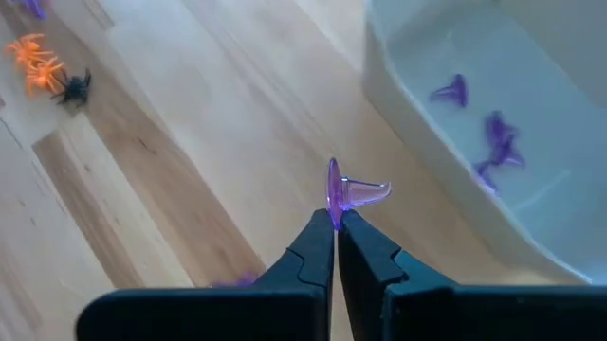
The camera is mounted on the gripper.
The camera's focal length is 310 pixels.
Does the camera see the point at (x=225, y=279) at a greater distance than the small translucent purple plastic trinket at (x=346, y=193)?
Yes.

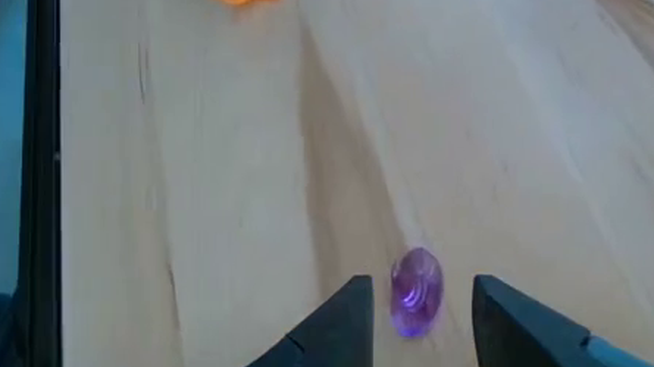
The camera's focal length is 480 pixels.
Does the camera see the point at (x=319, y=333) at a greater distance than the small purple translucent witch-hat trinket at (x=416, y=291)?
No.

